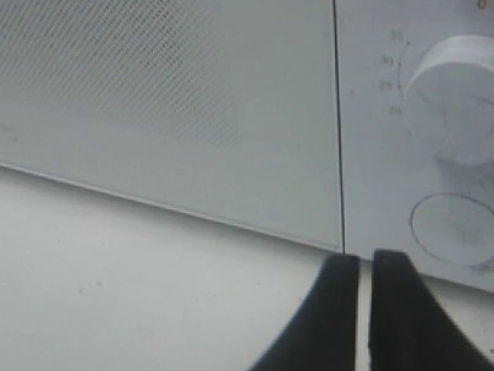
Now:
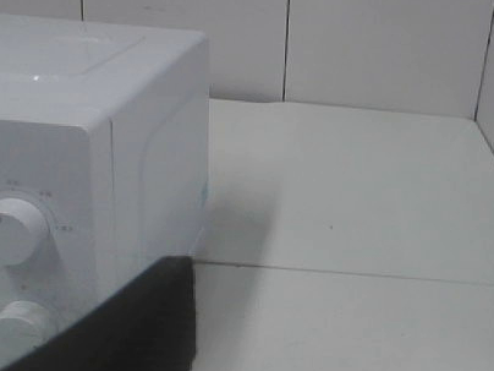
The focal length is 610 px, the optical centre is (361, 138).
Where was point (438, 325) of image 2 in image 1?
out of view
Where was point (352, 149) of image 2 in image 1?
out of view
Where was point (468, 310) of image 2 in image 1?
out of view
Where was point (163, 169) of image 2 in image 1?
out of view
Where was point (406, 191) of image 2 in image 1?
out of view
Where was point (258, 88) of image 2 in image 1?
out of view
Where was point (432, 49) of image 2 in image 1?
out of view
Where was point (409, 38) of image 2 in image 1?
out of view
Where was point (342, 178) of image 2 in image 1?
out of view
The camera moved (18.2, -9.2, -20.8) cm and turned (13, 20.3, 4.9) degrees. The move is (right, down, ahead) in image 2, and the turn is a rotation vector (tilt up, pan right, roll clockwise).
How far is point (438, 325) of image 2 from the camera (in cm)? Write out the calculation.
Match in image 1: out of view, so can't triangulate
Estimated depth ≈ 60.4 cm
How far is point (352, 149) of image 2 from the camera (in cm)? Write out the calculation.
Match in image 1: out of view, so can't triangulate
Estimated depth ≈ 98.8 cm
